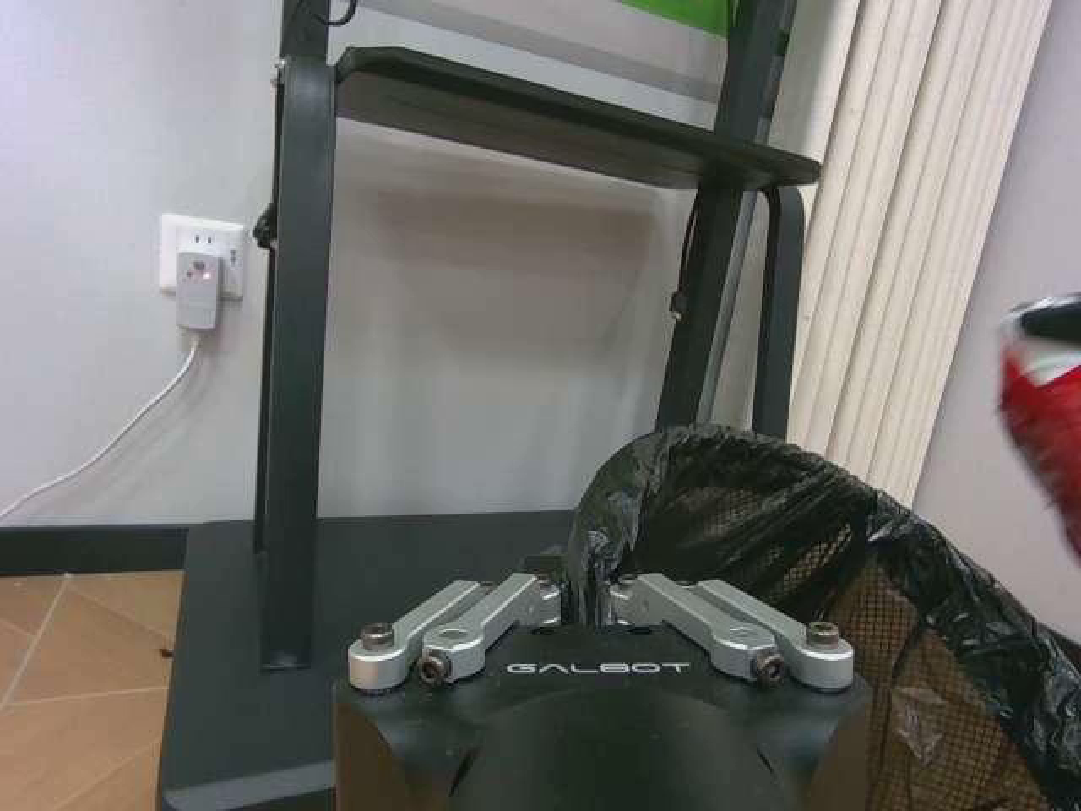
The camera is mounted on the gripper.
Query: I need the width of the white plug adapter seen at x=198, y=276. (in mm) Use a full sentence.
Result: The width of the white plug adapter seen at x=198, y=276 is 46 millimetres.
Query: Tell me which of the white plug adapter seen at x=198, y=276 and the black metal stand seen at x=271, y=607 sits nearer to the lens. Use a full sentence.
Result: Out of the white plug adapter seen at x=198, y=276 and the black metal stand seen at x=271, y=607, closest to the camera is the black metal stand.
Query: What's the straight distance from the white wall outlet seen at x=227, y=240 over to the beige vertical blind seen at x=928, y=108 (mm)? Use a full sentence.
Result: As the crow flies, the white wall outlet seen at x=227, y=240 to the beige vertical blind seen at x=928, y=108 is 921 millimetres.
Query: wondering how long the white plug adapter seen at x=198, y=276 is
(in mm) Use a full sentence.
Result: The longest visible dimension of the white plug adapter seen at x=198, y=276 is 82 millimetres.
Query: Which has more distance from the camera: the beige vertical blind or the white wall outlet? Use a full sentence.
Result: Of the pair the white wall outlet and the beige vertical blind, the one farther out is the beige vertical blind.
